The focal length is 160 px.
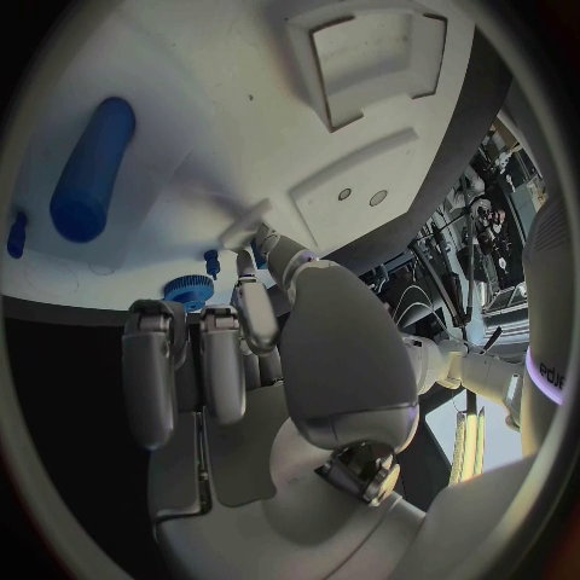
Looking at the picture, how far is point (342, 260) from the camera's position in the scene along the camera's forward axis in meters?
0.34

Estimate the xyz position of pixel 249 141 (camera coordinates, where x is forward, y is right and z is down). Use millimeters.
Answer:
(73, -20, -64)

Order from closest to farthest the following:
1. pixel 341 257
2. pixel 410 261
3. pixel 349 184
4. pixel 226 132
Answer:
pixel 226 132 → pixel 349 184 → pixel 341 257 → pixel 410 261

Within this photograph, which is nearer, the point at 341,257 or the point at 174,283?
the point at 174,283

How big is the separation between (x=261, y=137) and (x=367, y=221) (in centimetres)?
17.0

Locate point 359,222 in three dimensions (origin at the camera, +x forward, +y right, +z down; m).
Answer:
(0.185, 0.092, -0.067)

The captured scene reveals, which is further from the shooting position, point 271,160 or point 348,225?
point 348,225

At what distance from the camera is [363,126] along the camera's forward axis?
80mm

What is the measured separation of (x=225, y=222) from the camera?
119mm

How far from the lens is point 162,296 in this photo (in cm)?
16.8

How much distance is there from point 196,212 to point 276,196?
5.9 cm

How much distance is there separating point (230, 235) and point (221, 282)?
9.3 centimetres

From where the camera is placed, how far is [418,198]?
194 mm

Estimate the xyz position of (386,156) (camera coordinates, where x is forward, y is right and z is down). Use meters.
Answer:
(0.095, 0.077, -0.082)

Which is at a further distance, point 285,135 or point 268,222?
point 268,222

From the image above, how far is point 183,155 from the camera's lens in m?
0.06

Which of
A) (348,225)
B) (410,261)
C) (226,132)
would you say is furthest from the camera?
(410,261)

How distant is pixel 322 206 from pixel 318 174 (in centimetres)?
2.6

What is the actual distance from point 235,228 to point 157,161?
0.07 metres

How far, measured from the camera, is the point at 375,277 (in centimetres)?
136.3

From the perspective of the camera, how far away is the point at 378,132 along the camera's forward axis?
84mm

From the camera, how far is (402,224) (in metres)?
0.27

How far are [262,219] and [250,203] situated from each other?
14 mm
